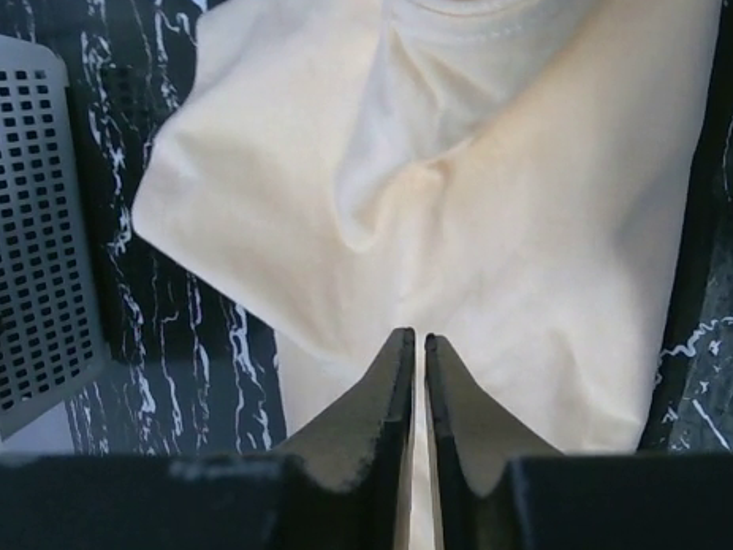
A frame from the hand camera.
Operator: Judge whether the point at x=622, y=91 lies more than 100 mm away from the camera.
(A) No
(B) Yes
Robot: (B) Yes
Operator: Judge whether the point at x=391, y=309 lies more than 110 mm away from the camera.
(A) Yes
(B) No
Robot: (A) Yes
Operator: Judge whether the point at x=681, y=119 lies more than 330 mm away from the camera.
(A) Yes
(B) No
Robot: (B) No
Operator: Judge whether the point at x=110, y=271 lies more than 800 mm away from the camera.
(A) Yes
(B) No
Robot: (B) No
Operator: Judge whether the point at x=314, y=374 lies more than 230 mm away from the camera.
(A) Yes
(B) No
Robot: (A) Yes
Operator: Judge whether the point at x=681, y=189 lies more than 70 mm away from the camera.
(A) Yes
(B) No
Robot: (A) Yes
